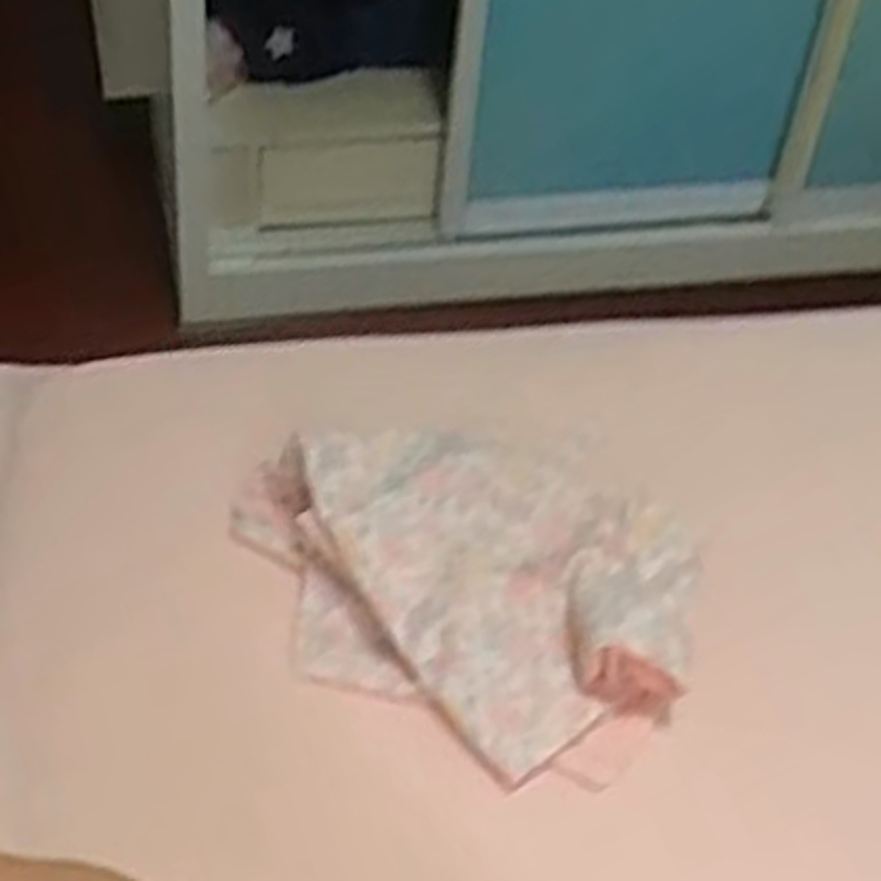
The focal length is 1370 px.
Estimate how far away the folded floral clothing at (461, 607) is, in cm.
95.4
